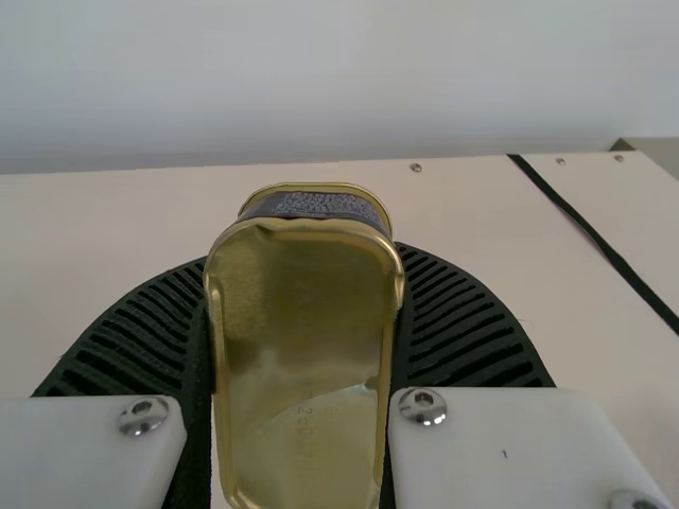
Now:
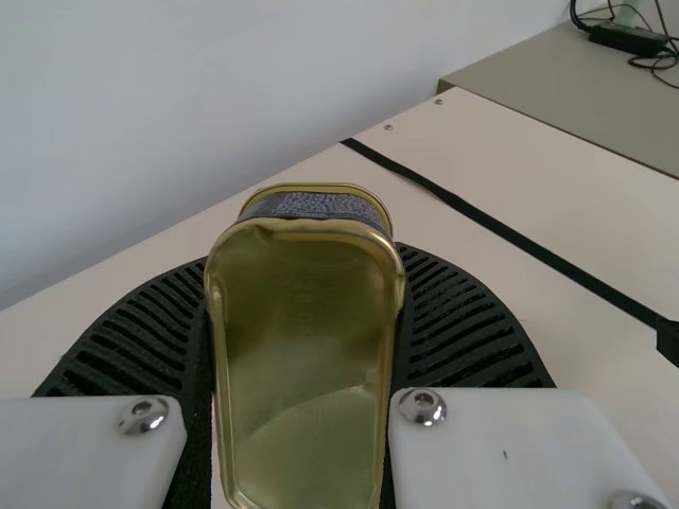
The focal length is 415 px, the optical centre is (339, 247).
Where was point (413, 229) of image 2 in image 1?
[568, 272]
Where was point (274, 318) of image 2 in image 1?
moved
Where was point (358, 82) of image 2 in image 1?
[547, 103]
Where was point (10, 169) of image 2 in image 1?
[209, 40]
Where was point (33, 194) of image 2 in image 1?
[214, 75]
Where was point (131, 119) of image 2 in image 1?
[333, 41]
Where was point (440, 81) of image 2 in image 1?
[620, 140]
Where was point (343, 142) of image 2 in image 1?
[510, 156]
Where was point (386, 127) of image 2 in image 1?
[558, 160]
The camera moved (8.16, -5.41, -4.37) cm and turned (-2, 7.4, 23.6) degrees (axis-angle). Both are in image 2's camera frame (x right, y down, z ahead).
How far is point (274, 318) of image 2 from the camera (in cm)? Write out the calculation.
Same point in image 1: it moved, so can't triangulate
Depth by eye: about 10.1 cm
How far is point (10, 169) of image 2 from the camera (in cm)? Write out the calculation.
Same point in image 1: (209, 40)
Lens distortion: small
Corrected for the turn = (209, 40) rotated by (2, -7.4, -23.6) degrees = (63, 95)
Shift in y = 95 - 169 = -74 px
Pixels from centre = 95 - 247 = -152 px
Depth = (focal length * move down - pixels from centre * move ahead) / shift = (415 * (-5.41) - (-152) * (-4.37)) / (-74) = (-2245.15 - 664.24) / (-74) = -2909.39 / (-74) = 39.3 cm
